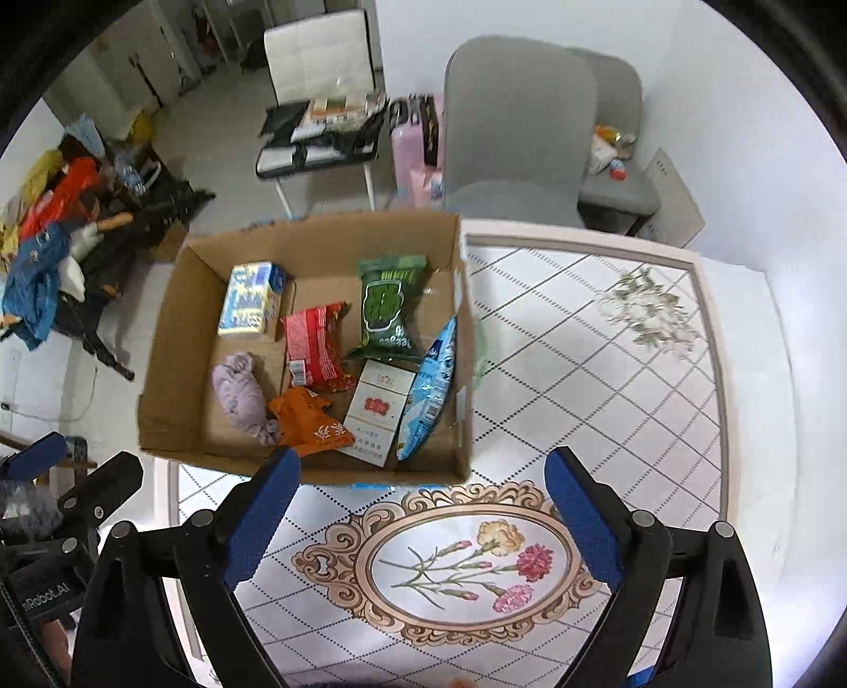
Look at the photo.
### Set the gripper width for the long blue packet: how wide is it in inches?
1.4 inches

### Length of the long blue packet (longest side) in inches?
5.7 inches

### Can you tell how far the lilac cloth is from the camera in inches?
12.3 inches

